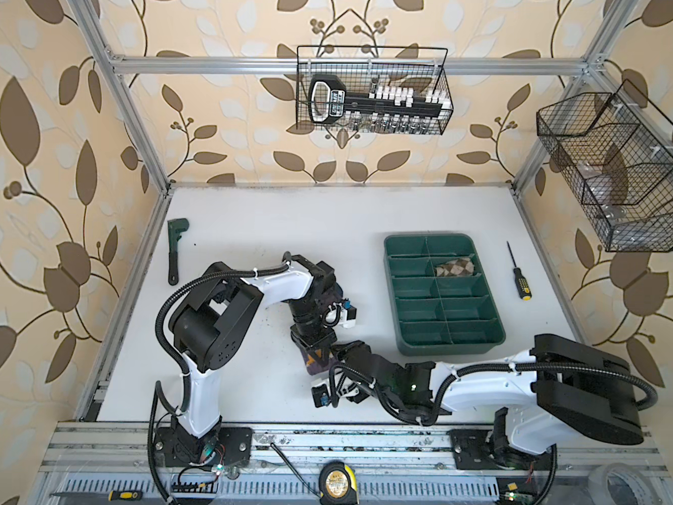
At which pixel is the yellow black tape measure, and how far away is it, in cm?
(338, 481), 68.8 cm
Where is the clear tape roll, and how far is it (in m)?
(627, 496), 0.701 m
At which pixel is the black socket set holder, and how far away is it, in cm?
(382, 109), 84.4 cm
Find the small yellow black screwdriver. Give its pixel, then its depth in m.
(114, 495), 0.695 m
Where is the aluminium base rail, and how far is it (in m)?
(285, 462), 0.735 m
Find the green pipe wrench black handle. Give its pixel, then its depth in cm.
(176, 226), 110.5 cm
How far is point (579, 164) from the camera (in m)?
0.835
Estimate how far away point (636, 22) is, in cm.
81.3
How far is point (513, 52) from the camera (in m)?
0.922
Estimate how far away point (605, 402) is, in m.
0.431
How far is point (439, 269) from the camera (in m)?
0.950
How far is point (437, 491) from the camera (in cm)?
70.7
